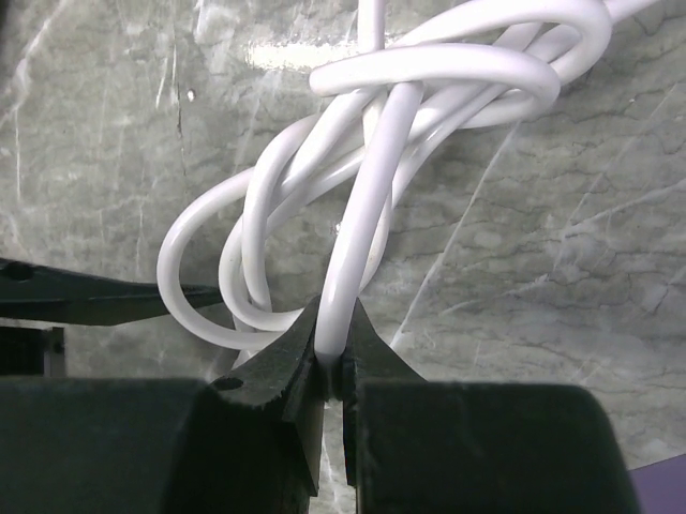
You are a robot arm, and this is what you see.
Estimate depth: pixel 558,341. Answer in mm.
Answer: Along the camera's viewing axis, pixel 558,341 is 168 mm out.
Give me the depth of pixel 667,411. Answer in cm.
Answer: From where the picture was taken, pixel 667,411 is about 16 cm away.
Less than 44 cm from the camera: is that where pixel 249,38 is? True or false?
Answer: True
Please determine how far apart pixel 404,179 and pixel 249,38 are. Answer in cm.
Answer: The actual distance between pixel 404,179 and pixel 249,38 is close to 10 cm.
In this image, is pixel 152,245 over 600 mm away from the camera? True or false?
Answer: False
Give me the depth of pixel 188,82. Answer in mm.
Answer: Along the camera's viewing axis, pixel 188,82 is 199 mm out.
